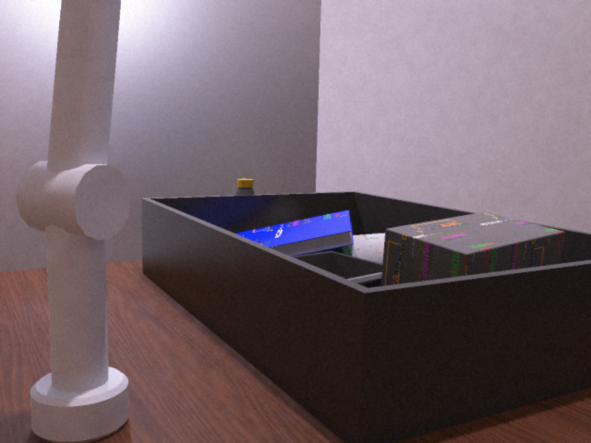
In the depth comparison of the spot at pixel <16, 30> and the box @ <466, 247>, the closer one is the box @ <466, 247>.
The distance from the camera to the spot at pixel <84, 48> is 0.424 m.
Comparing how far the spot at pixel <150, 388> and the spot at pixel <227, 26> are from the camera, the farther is the spot at pixel <227, 26>.
